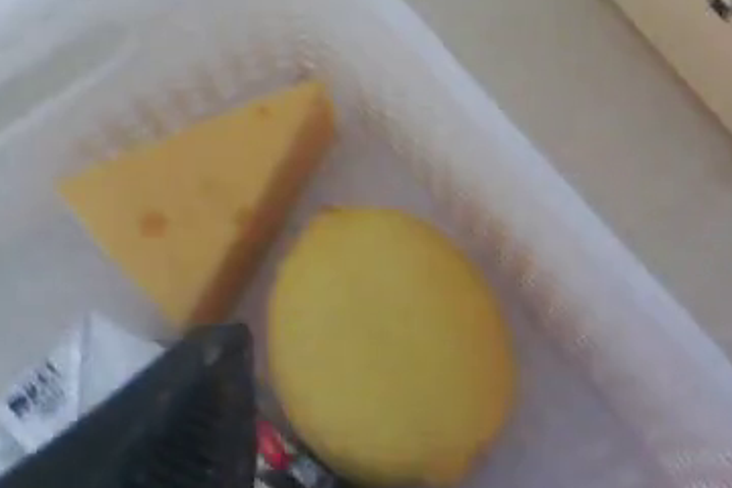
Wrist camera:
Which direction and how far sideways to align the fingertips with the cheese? Maybe 0.078m to the left.
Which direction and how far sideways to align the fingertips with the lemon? Maybe 0.026m to the left.
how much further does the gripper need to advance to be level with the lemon 0.088m along the approach axis.
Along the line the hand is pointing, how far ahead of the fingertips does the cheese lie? Roughly 0.121m.
